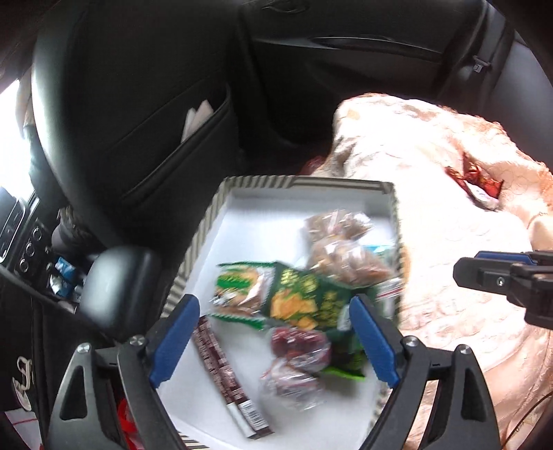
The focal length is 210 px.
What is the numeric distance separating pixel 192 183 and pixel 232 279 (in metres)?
0.21

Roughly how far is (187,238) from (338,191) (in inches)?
9.68

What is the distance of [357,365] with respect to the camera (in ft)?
0.46

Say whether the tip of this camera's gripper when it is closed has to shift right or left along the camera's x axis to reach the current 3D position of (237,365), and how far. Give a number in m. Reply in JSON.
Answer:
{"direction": "left", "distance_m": 0.034}

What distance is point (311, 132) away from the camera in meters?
0.66

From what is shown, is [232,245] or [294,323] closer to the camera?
[294,323]

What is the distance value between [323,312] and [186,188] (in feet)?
0.93

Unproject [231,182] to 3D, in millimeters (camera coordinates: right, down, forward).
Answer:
(-59, -78, 286)

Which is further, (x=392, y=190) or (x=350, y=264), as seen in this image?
(x=392, y=190)

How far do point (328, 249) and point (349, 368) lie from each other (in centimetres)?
10.4

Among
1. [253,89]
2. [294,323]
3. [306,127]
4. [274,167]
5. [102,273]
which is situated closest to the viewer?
[294,323]

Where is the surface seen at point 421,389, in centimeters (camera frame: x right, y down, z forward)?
(4.6, 4.7, 4.1)

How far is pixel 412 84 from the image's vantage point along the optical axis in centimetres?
40.9

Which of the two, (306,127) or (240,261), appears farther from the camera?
(306,127)

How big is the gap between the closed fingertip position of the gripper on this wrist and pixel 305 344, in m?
0.05

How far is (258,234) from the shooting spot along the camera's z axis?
0.26 meters

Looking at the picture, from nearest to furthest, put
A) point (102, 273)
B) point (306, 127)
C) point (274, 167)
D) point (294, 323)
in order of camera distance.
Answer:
point (294, 323), point (102, 273), point (306, 127), point (274, 167)

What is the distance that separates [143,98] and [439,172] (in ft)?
1.55

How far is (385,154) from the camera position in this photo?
0.923 ft

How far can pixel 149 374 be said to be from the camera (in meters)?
0.05

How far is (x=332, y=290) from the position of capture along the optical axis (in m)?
0.15

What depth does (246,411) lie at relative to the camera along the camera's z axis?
0.486 ft

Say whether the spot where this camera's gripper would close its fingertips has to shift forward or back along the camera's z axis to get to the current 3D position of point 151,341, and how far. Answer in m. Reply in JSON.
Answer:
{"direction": "back", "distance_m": 0.063}

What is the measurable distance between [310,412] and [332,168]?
0.37 m

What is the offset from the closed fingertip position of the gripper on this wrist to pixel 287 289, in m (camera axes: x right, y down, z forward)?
(0.012, 0.008, 0.045)

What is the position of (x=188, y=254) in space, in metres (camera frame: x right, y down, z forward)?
(-0.097, 0.019, 0.231)

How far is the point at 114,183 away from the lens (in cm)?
20.8
